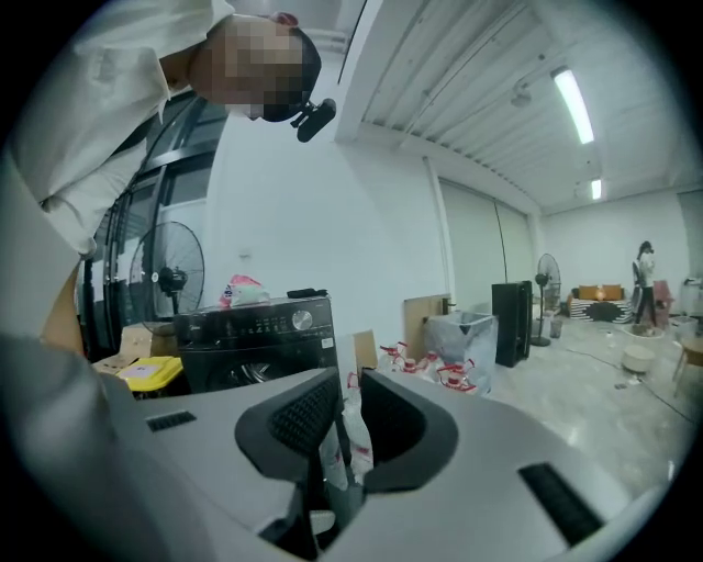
### Point to the washing machine.
(258, 335)

